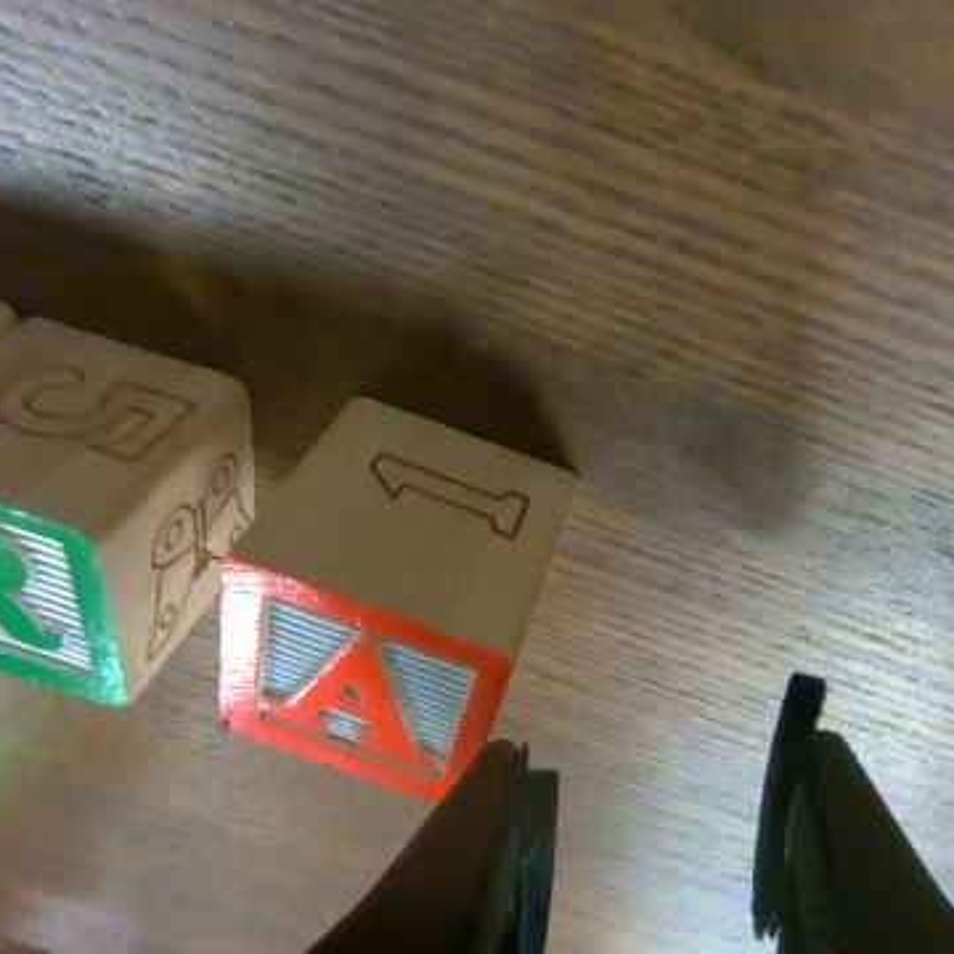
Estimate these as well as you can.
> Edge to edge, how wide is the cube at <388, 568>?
2.9 centimeters
